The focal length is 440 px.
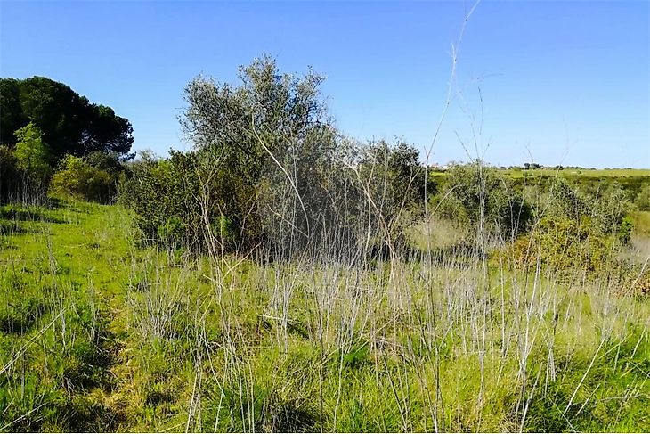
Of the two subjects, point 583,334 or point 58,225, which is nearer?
point 583,334

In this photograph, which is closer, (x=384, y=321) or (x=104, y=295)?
(x=384, y=321)

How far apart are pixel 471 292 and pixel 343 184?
125 inches

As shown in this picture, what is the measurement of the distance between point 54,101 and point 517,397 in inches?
981

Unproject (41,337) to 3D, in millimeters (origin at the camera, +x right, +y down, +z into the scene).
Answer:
(-2397, 1016, 3697)

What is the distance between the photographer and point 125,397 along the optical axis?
3.29m

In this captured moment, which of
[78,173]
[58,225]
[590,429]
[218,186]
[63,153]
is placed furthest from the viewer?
[63,153]

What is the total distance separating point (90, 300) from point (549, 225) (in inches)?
383

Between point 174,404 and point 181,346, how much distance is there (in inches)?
28.4

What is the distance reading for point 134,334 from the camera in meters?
4.20

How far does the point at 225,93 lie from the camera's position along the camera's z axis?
10672mm

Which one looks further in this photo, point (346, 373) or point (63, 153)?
point (63, 153)

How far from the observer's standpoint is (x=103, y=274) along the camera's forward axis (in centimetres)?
653

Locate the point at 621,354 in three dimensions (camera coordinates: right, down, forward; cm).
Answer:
(275, 127, 406)

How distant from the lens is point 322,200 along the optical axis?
793 cm

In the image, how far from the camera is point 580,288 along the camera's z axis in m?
5.82

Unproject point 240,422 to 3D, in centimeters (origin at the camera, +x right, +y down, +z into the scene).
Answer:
(-52, 126, 268)

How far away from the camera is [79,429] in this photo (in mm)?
2875

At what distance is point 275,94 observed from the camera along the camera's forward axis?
10.4 m

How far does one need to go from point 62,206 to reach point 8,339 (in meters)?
12.4

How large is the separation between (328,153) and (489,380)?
520 centimetres

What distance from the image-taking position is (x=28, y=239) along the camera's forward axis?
313 inches

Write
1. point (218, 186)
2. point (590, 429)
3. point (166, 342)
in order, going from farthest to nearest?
point (218, 186)
point (166, 342)
point (590, 429)
